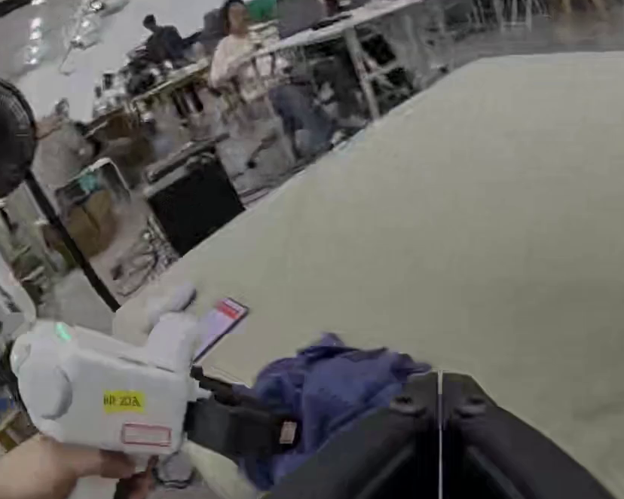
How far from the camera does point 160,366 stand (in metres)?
0.315

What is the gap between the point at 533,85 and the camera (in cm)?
100.8

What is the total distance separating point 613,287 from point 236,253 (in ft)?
2.216

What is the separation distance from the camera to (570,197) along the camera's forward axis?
56.4 centimetres

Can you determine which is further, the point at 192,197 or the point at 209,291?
the point at 192,197

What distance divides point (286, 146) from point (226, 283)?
79.21 inches

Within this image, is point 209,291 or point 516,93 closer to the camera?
point 209,291

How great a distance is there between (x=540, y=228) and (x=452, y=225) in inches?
5.64

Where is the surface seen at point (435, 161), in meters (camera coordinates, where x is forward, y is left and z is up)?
(0.848, -0.254, 0.182)

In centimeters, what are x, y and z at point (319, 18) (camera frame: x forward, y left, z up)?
(226.1, 1.3, 132.3)

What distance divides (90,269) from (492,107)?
1.361 meters

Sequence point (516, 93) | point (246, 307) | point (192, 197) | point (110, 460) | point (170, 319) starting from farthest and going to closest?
point (192, 197)
point (516, 93)
point (246, 307)
point (170, 319)
point (110, 460)

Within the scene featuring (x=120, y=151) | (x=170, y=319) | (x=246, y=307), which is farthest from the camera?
(x=120, y=151)

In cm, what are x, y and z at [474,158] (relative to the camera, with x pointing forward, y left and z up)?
(79.5, -32.0, 18.0)

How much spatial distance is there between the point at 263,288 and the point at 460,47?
4.255 meters

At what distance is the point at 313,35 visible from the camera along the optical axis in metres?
1.658

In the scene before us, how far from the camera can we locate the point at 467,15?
4.615 m

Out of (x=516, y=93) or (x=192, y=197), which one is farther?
(x=192, y=197)

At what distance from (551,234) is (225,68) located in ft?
8.514

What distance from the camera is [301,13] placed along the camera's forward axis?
219.4cm

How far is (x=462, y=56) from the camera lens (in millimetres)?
3580

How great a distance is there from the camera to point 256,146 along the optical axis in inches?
120.51

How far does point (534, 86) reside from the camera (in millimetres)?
992
